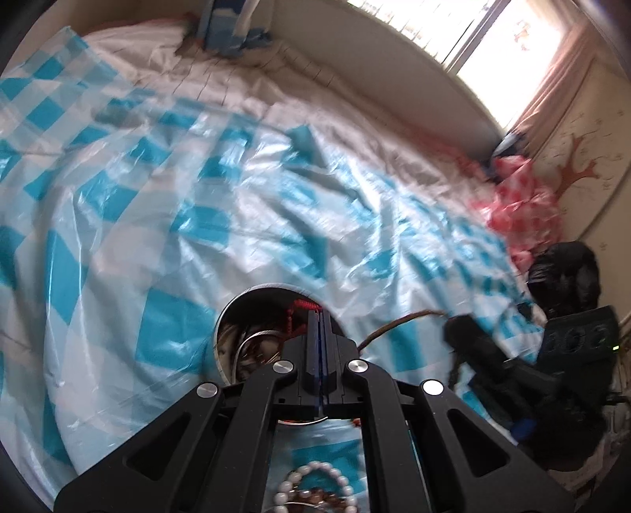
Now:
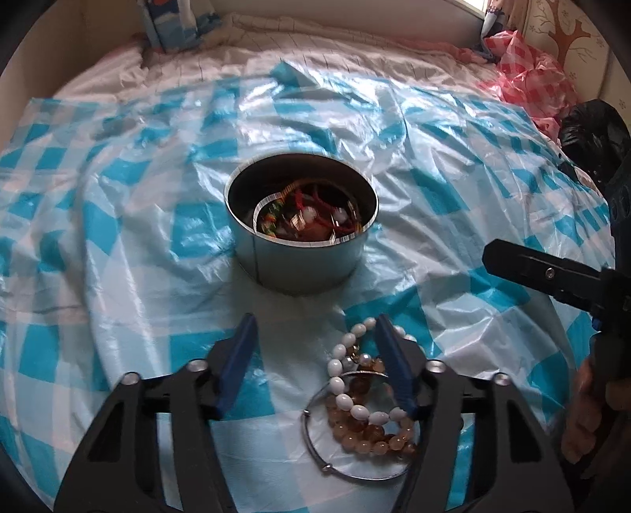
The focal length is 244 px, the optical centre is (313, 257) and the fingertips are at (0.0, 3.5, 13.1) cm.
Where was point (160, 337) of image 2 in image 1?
[121, 437]
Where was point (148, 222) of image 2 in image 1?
[115, 295]
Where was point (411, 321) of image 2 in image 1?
[347, 463]
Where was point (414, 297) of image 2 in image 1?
[354, 447]
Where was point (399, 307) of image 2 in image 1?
[340, 454]
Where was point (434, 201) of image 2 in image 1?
[399, 356]
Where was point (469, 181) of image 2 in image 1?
[435, 335]
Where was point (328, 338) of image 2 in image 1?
[277, 470]
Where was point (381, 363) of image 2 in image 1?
[318, 495]
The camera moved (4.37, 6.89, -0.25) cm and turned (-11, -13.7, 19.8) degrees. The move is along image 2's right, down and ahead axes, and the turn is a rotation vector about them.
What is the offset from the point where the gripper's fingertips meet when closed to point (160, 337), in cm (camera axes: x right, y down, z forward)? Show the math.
Same point in image 1: (121, 437)
Lens distortion: too large to triangulate
Estimated depth ≈ 12.4 cm
Right of the camera ≈ -9.5 cm
Down from the camera ≈ 5.0 cm
From the fingertips = (right, down, depth) - fingertips = (-9.5, 5.0, 12.4) - (0.0, 3.5, 13.1) = (-9.5, 1.5, -0.7) cm
Is that point where the fingertips would close? no
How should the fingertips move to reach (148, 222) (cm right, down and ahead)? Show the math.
Same point in image 1: (115, 295)
Lens distortion: too large to triangulate
Estimated depth ≈ 16.7 cm
Right of the camera ≈ -13.7 cm
Down from the camera ≈ -2.9 cm
From the fingertips = (right, down, depth) - fingertips = (-13.7, -2.9, 16.7) - (0.0, 3.5, 13.1) = (-13.7, -6.4, 3.6) cm
Is that point where the fingertips would close? no
